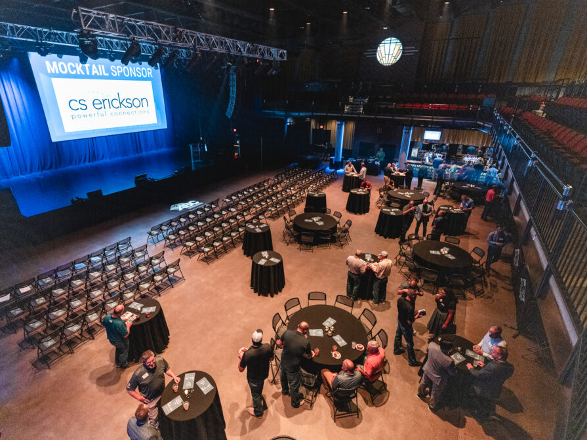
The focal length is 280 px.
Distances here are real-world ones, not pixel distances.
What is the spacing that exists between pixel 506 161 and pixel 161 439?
12.7 metres

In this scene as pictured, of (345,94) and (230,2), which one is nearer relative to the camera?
(230,2)

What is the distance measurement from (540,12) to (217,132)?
68.3 feet

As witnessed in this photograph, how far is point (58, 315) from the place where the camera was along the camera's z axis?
5.85 meters

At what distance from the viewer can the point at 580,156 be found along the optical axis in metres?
5.60

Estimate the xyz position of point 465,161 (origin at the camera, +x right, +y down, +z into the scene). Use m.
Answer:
(10.76, -3.69, 18.48)

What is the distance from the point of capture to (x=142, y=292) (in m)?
7.00

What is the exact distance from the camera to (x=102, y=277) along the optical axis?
24.5 feet

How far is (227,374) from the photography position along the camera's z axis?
5.09m

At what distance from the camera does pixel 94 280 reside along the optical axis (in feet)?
24.6

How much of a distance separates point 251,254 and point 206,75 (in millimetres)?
16511

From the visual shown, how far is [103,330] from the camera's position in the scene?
5956 millimetres

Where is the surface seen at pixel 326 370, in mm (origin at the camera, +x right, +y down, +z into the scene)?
(495, 2295, 4360)

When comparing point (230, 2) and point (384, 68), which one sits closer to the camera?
point (230, 2)

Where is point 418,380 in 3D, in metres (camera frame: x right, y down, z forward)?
(2.20, 2.84, 5.18)

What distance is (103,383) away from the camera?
4.85m

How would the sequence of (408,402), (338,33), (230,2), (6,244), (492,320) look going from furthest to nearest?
(338,33), (230,2), (6,244), (492,320), (408,402)

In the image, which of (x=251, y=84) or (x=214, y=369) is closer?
(x=214, y=369)

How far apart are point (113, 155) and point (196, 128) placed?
6.26 meters

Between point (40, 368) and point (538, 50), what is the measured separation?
81.0ft

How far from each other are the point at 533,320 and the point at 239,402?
19.5 ft

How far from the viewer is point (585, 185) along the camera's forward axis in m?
4.43

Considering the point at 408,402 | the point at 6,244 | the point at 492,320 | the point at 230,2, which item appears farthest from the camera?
the point at 230,2
